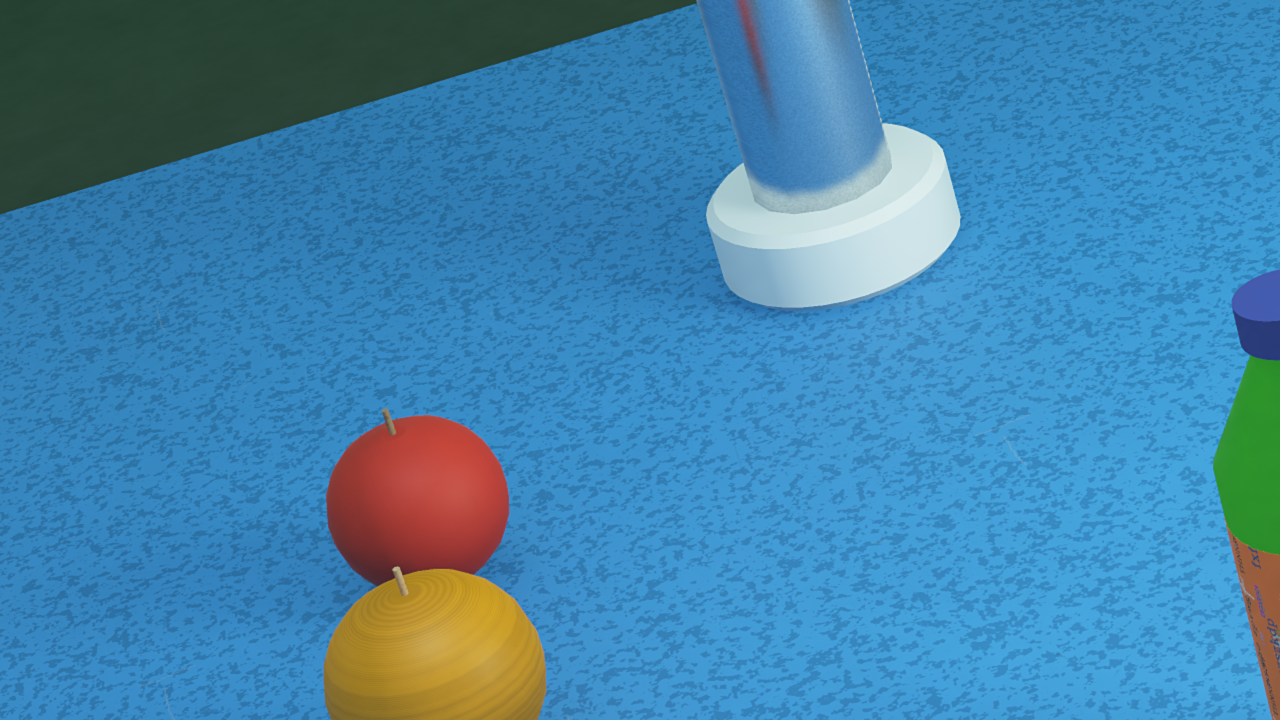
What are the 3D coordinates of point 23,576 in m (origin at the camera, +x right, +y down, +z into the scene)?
(-0.243, 0.085, 1.560)

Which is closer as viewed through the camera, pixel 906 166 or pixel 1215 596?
pixel 1215 596

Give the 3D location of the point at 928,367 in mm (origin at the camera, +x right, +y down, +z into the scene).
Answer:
(110, 3, 1509)

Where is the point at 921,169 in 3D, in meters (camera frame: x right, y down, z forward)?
(0.112, -0.076, 1.578)

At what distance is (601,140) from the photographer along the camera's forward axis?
1770 mm

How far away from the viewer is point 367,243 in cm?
174.2

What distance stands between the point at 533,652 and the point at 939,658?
0.14m

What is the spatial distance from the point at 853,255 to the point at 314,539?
0.24 meters

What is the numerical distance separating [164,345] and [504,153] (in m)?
0.19

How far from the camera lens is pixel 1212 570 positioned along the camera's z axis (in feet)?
4.38

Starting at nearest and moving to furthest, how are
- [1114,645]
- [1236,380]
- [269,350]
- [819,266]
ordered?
1. [1114,645]
2. [1236,380]
3. [819,266]
4. [269,350]

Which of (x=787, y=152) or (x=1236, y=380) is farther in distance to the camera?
(x=787, y=152)

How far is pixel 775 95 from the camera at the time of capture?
1.55m

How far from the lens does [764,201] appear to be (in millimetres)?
1582

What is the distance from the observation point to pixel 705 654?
4.512 feet

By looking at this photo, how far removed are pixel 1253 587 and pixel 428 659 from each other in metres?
0.29

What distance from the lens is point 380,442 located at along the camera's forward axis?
1.44m

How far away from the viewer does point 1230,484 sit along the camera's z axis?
3.759 ft

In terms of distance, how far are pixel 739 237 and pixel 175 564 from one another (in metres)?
0.26

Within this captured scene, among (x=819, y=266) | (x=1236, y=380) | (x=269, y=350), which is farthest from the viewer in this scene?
(x=269, y=350)

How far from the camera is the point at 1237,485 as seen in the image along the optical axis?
1143mm

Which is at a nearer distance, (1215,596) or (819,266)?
(1215,596)

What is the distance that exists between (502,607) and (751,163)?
311mm
